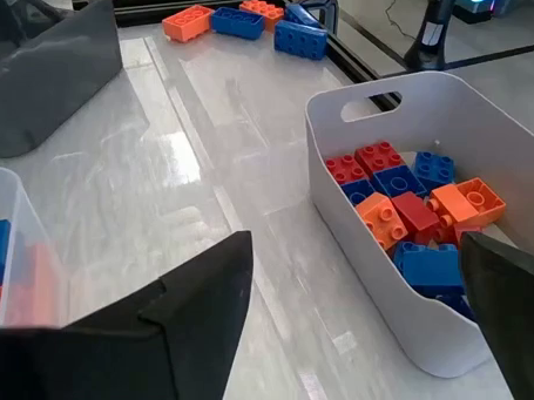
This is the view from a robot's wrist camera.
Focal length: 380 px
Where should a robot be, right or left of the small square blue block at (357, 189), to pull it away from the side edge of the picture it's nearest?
left
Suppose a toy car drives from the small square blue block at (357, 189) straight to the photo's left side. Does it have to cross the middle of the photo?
yes
